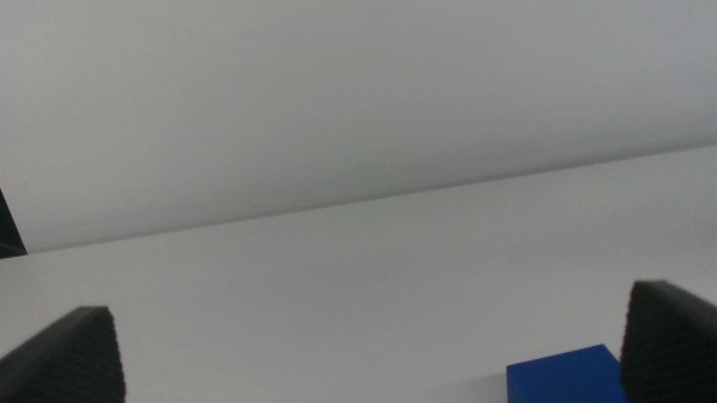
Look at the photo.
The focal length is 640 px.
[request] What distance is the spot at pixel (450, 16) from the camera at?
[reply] About 57 centimetres
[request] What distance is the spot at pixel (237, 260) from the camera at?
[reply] About 53 centimetres
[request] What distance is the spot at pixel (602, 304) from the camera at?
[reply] About 42 centimetres
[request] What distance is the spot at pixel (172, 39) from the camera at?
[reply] About 55 centimetres
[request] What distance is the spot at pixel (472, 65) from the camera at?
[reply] About 60 centimetres
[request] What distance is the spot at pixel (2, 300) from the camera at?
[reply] About 52 centimetres
